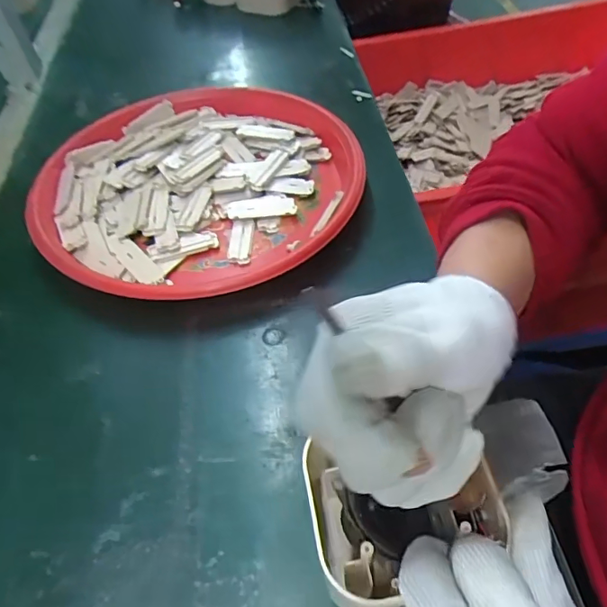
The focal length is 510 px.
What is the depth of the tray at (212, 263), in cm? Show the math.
Endpoints: (26, 228), (364, 160)
Real span ≈ 31.4 cm
Span in the image = √((364 − 26)² + (228 − 160)²) = 345 px
Distance = focal length × real span ÷ span in the image = 510 × 31.4 ÷ 345 = 46.4 cm
